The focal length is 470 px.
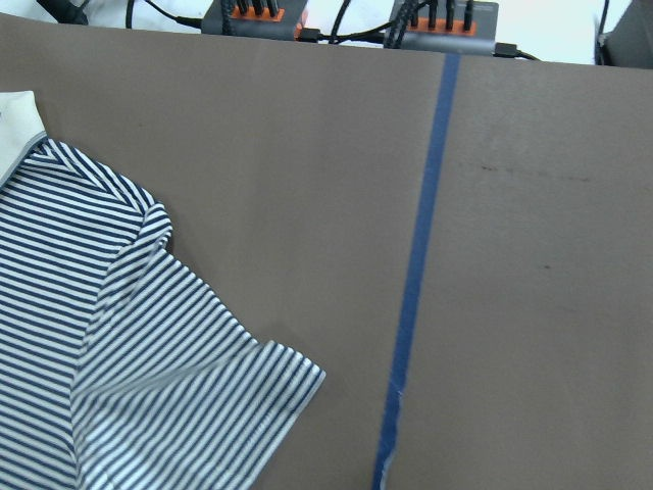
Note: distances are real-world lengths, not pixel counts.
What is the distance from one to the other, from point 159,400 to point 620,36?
44.1cm

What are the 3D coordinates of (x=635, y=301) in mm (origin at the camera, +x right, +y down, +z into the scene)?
(179, 34, 274)

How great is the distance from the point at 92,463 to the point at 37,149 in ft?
0.744

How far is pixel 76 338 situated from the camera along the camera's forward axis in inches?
12.54

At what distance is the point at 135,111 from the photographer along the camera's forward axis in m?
0.355

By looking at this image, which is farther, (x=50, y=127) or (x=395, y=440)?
(x=50, y=127)

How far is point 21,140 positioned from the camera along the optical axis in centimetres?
34.9

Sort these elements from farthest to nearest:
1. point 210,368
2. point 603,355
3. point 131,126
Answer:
point 131,126
point 210,368
point 603,355

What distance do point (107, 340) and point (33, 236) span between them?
9.9 cm

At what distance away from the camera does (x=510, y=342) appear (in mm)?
279

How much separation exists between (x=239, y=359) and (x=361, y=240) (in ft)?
0.359

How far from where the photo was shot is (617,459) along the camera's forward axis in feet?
0.844

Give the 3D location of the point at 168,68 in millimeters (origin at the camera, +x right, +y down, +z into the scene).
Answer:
(-121, -133, 358)

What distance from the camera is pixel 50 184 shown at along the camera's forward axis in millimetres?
347

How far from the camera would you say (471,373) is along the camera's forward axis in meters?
0.279

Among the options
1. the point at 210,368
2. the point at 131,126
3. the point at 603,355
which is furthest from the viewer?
the point at 131,126

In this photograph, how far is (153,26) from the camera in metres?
0.483

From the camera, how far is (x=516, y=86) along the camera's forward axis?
314mm

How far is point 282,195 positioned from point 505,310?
16.1 cm

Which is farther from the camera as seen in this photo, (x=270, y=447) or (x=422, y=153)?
(x=422, y=153)

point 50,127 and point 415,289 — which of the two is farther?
point 50,127

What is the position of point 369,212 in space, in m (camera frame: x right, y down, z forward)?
(0.028, -0.020, 0.310)

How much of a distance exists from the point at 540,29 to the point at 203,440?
42.8cm
